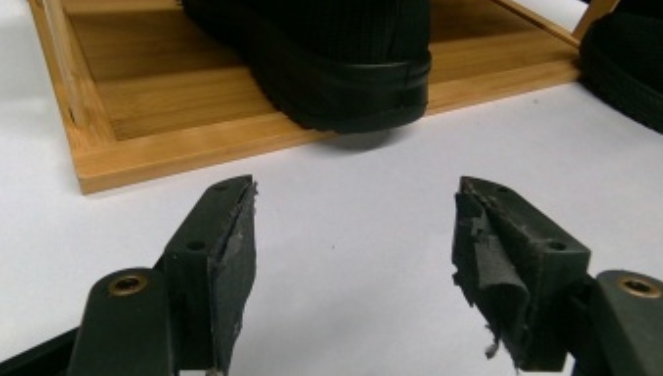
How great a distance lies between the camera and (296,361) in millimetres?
150

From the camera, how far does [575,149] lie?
293mm

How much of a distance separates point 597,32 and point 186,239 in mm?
413

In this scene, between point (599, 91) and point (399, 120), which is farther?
point (599, 91)

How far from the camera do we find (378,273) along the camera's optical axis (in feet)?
0.61

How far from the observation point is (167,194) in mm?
192

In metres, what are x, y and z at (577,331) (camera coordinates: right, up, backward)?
(0.041, -0.024, -0.071)

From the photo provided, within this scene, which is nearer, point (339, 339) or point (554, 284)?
point (554, 284)

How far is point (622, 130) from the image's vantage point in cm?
32.7

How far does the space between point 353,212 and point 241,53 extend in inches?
5.70

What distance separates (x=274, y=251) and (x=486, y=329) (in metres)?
0.09

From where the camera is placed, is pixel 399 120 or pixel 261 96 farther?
pixel 261 96

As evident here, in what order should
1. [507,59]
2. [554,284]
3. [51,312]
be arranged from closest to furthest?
[554,284], [51,312], [507,59]

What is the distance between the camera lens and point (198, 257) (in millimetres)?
70

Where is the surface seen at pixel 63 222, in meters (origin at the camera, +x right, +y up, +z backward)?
(-0.110, -0.014, -0.171)

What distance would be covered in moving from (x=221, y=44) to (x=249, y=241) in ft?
0.77

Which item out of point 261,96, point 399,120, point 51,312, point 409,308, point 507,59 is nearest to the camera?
point 51,312

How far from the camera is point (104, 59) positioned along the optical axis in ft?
0.83

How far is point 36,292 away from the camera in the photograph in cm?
14.8

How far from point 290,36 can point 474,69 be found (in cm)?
18.4

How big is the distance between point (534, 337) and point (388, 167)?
16.7cm

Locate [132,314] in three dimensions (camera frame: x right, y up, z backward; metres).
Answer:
(-0.030, -0.019, -0.062)

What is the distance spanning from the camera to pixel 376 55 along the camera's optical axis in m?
0.20
